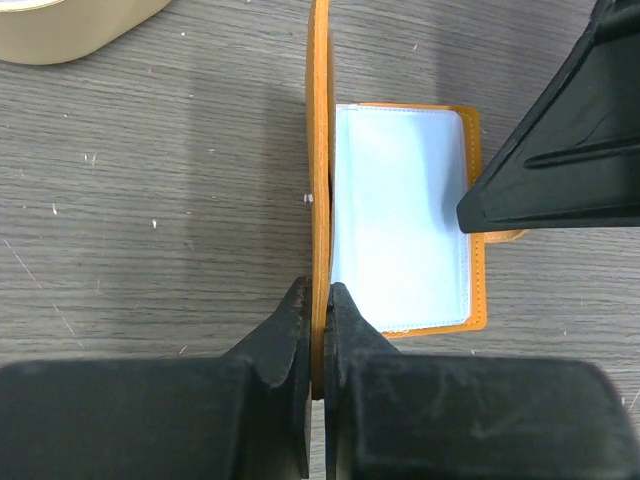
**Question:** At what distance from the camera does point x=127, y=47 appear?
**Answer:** 16.9 centimetres

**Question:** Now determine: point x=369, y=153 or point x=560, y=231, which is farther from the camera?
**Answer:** point x=560, y=231

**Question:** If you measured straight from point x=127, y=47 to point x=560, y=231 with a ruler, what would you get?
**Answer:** 21.9 centimetres

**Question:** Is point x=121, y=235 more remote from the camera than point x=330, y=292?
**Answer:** yes

